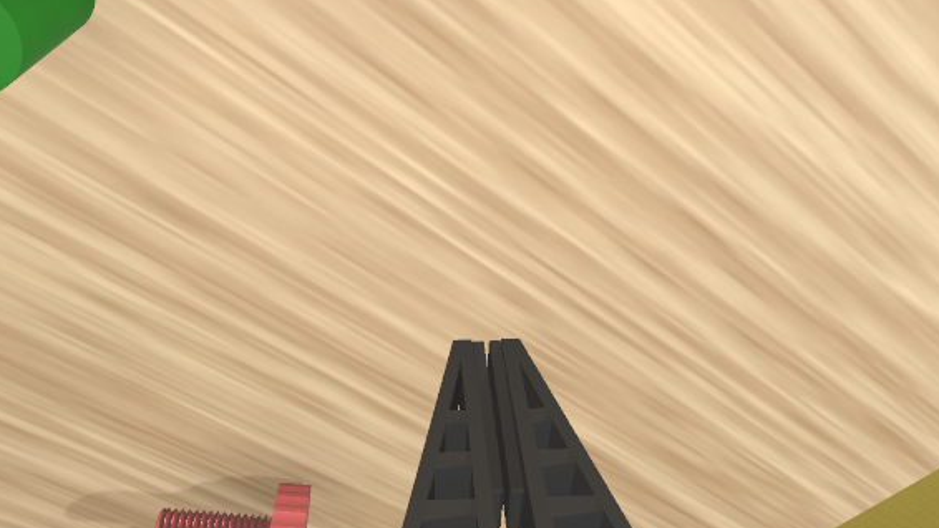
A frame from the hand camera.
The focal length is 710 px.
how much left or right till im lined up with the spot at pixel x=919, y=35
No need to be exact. Roughly 16 cm right for the spot at pixel x=919, y=35.
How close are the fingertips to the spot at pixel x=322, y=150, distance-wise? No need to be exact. 13 cm, roughly.
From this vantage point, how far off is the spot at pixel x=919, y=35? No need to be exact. It's 23 cm away.
